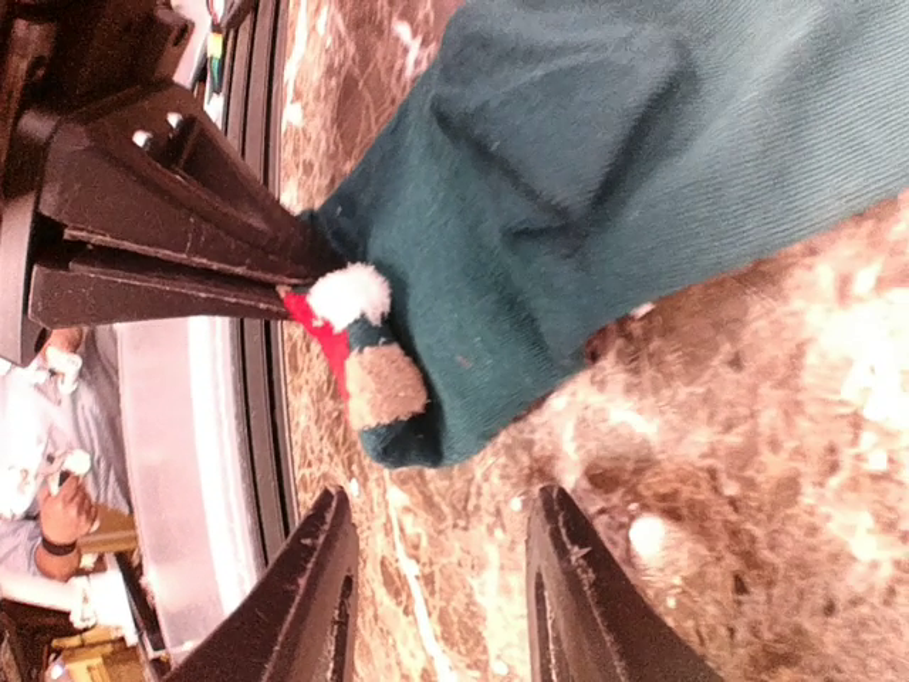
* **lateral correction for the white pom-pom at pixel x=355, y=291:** 2 cm left
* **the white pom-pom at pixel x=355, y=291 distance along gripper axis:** 5 cm
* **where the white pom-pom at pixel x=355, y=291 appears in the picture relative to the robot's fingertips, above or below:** above
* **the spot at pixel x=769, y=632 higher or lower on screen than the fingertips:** lower
